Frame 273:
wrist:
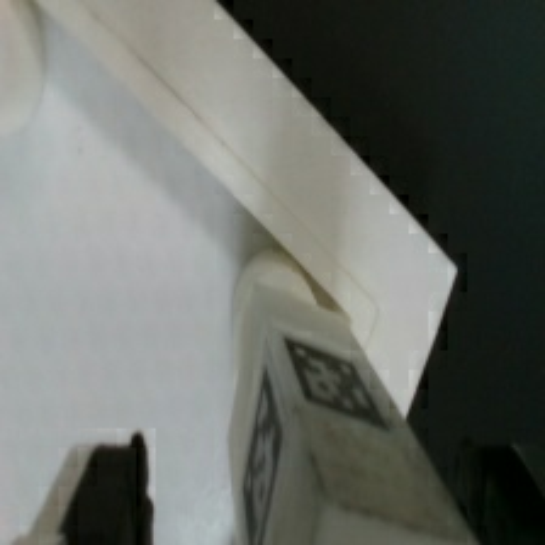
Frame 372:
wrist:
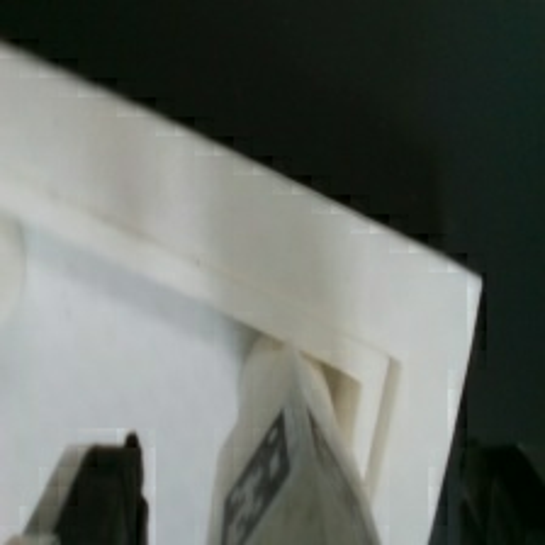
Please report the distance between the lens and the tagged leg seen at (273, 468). 0.080 metres
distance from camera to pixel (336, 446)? 0.094 metres
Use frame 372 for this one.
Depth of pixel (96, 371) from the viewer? 0.138 metres
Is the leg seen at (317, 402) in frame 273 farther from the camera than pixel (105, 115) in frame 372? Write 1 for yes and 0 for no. 0
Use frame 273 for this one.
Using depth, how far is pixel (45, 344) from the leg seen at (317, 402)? 0.120 metres
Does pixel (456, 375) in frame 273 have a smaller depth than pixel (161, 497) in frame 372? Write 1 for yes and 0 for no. 0
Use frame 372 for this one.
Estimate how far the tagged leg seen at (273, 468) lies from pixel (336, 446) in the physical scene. 0.021 metres
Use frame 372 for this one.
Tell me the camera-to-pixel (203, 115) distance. 0.133 metres
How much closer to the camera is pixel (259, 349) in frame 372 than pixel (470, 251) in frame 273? 0.030 metres
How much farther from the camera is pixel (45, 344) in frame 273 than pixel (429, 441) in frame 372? 0.030 metres
